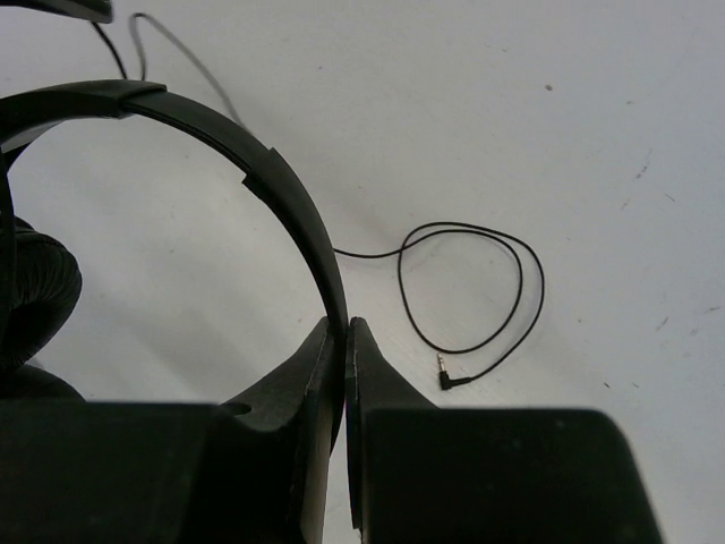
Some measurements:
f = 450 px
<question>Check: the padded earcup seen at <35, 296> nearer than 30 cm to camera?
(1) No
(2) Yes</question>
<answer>2</answer>
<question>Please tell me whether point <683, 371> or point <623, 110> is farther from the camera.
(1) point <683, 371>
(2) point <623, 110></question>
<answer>2</answer>
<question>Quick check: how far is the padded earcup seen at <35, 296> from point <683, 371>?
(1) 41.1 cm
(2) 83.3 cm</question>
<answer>1</answer>
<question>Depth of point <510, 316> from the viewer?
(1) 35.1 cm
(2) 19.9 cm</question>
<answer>1</answer>
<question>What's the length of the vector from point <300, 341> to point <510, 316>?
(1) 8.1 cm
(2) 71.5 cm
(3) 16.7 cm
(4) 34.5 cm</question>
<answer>3</answer>
